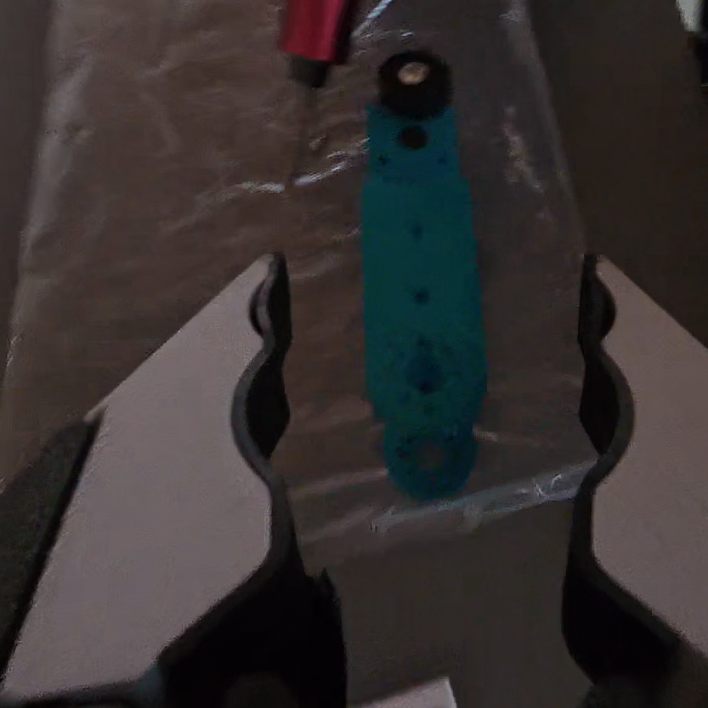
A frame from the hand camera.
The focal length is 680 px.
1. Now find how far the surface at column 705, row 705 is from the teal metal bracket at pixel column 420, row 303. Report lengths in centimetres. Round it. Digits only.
11
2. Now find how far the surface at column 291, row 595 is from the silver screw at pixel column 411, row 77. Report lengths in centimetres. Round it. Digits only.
14
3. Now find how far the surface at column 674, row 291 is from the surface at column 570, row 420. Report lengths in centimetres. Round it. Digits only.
6
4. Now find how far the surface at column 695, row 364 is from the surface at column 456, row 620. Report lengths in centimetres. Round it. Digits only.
11
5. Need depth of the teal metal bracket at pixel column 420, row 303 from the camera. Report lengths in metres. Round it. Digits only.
0.16
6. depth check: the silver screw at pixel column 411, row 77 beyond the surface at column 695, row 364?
yes
